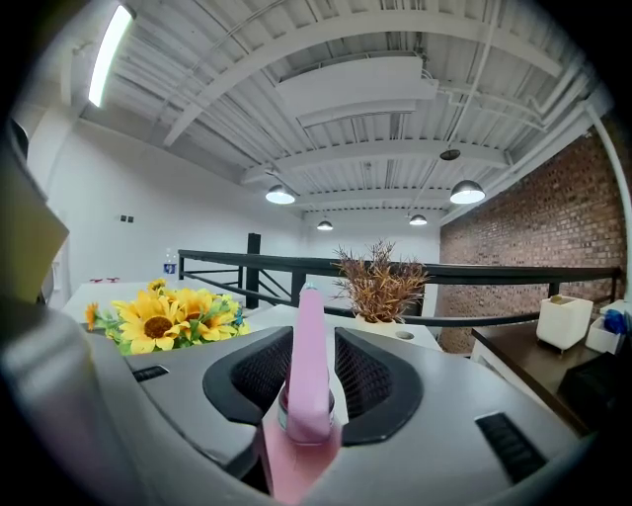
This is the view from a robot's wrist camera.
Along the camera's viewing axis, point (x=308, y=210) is 17.1 feet out.
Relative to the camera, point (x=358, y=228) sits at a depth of 15.2 feet.
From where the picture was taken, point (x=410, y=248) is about 13.4 feet away.
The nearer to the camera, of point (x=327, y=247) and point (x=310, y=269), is point (x=310, y=269).
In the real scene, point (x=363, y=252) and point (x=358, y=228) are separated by 2.5 feet, point to point.
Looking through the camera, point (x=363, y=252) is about 14.9 feet away.
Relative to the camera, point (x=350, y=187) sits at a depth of 11.4 feet.
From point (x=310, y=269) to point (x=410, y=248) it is 14.7 feet.
